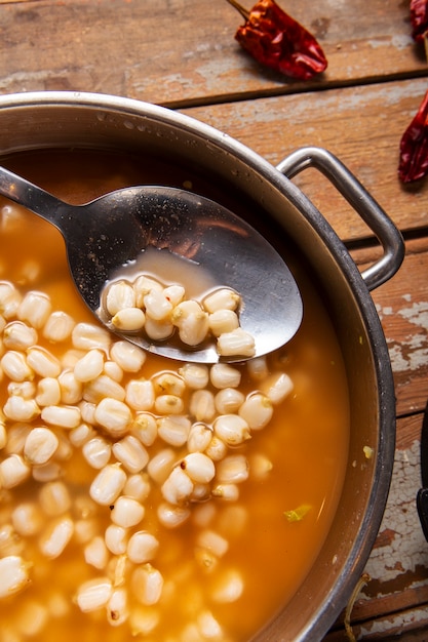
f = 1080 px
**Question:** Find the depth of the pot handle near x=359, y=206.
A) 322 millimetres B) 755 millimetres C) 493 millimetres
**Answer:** C

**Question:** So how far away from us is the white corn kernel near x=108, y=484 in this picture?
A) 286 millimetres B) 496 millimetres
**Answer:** B

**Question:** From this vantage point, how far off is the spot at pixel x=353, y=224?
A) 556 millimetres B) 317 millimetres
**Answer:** A

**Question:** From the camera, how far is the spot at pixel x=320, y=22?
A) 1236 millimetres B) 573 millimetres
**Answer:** B

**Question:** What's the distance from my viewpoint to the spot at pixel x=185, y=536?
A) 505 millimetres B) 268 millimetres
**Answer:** A

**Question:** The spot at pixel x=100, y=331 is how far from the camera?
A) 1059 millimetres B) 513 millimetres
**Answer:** B

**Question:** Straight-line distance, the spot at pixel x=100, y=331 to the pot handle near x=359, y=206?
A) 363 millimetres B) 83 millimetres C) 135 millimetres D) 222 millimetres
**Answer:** C

